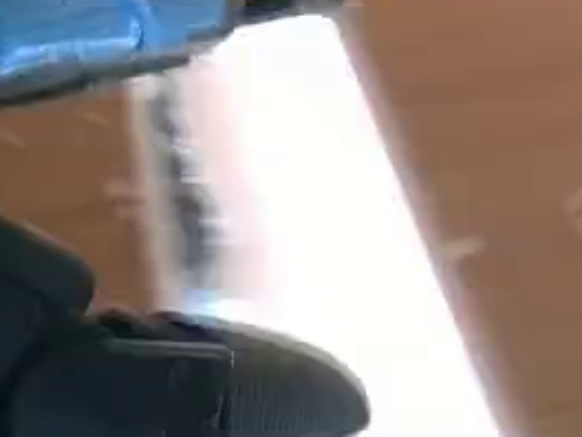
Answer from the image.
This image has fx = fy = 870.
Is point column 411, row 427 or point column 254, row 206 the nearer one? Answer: point column 411, row 427
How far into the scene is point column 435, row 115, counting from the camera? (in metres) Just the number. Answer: 2.63
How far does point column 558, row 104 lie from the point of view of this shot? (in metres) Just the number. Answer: 2.61
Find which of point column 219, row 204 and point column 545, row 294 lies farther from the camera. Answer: point column 219, row 204
